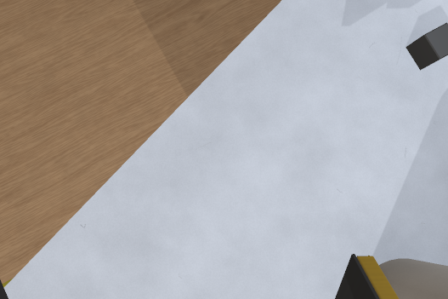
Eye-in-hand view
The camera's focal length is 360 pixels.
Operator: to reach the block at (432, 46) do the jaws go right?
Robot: yes
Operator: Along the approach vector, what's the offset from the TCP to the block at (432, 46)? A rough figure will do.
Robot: 17 centimetres
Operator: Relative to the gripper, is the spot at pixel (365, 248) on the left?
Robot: no
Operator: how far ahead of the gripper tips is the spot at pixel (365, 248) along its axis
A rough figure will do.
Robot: 10 centimetres
